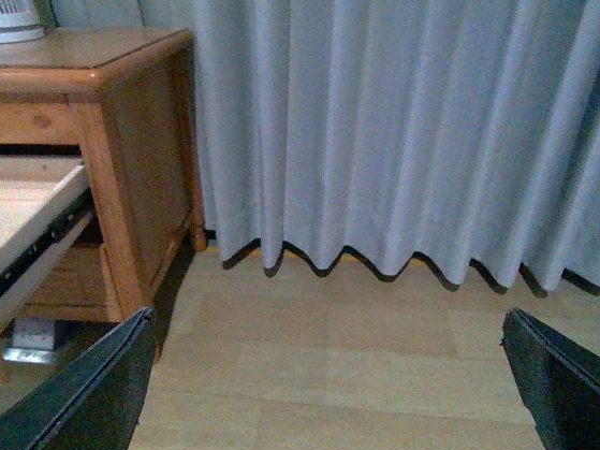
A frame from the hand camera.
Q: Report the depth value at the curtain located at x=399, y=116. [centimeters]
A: 79.5 centimeters.
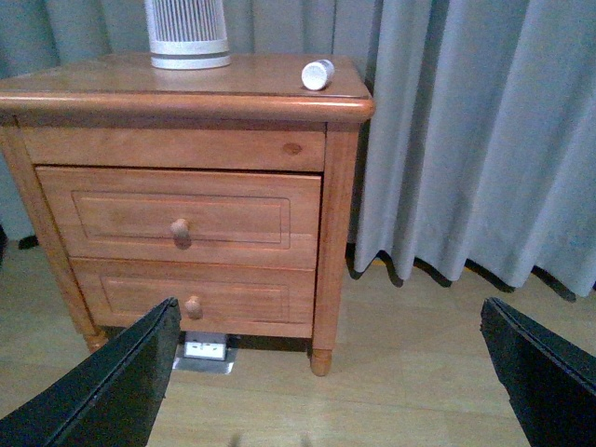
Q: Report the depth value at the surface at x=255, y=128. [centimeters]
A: 44.3 centimeters.
